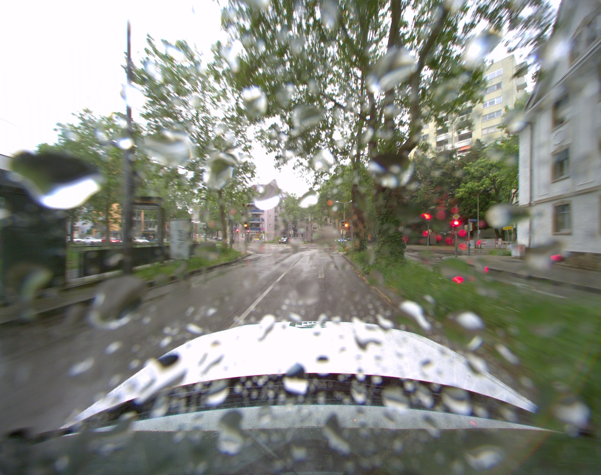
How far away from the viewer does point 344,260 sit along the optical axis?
1504 centimetres

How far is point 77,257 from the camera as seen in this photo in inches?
244

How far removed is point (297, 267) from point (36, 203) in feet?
29.2

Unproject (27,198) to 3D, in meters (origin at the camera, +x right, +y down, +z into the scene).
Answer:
(-6.07, -0.81, 4.92)

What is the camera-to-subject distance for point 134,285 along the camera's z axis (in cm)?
705

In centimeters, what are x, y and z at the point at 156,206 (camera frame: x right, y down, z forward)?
(-714, -141, 1084)

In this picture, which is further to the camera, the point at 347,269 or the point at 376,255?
the point at 347,269

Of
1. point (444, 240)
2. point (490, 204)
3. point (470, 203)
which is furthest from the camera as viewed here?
point (444, 240)

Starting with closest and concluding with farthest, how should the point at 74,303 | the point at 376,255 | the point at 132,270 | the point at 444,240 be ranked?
the point at 74,303 < the point at 132,270 < the point at 376,255 < the point at 444,240

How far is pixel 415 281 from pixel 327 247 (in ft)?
121

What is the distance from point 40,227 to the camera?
5179 mm

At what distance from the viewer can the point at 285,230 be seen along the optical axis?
75.2 m

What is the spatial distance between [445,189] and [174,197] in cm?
5939

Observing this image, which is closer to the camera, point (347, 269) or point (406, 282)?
point (406, 282)

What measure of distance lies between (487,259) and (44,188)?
21.9 m

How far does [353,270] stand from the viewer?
1049cm

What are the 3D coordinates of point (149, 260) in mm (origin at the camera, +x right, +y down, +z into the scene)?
(-6643, 1012, 9628)

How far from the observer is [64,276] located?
5766mm

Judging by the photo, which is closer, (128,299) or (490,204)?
(128,299)

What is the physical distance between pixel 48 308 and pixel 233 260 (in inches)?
376

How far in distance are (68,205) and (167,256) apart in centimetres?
549

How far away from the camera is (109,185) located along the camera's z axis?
2643cm

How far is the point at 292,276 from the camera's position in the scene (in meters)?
9.13
